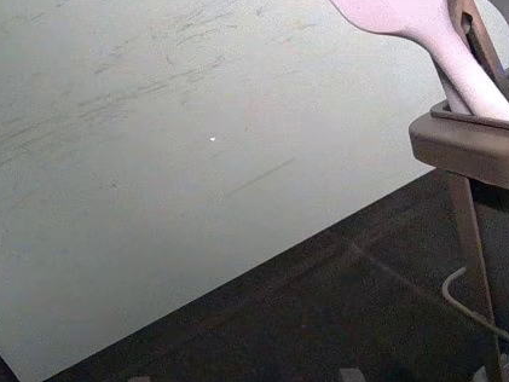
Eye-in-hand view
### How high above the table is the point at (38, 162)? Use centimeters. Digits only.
15.1

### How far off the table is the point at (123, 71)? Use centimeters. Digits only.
21.2

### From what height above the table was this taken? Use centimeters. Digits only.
35.7

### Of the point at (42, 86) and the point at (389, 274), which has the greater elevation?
point at (42, 86)

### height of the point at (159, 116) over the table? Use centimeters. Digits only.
13.7

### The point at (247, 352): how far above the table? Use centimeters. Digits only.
0.0

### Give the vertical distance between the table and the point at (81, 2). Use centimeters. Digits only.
30.9

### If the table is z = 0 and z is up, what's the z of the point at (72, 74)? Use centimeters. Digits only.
23.5

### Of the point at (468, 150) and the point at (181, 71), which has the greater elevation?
point at (468, 150)

